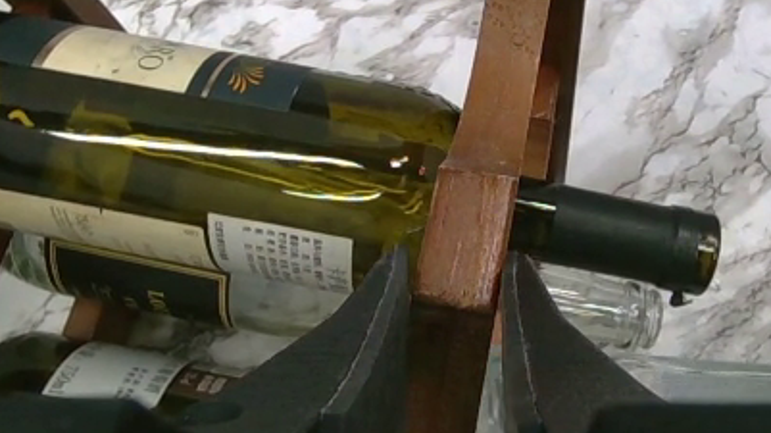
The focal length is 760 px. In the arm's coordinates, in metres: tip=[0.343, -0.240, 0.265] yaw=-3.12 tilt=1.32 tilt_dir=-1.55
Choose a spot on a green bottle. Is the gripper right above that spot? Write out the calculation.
Green bottle: at (160, 158)
Spot straight below the gripper: (458, 272)
Offset right in the image ≈ -0.097 m
Offset up in the image ≈ 0.058 m
Image right, in the arm's axes = (cos(yaw), sin(yaw)) = (cos(-3.12), sin(-3.12)) = (-1.000, -0.022)
Image up, in the arm's axes = (-sin(yaw), cos(yaw)) = (0.022, -1.000)
Move = offset right × image right + offset up × image up = -0.097 × (-1.000, -0.022) + 0.058 × (0.022, -1.000) = (0.098, -0.056) m
Target = tip + move = (0.343, -0.240) + (0.098, -0.056) = (0.441, -0.296) m
Length of the move = √(0.098² + (-0.056)²) = 0.113 m
Lined up (within 0.02 m)? 0.113 ≥ 0.02, so no
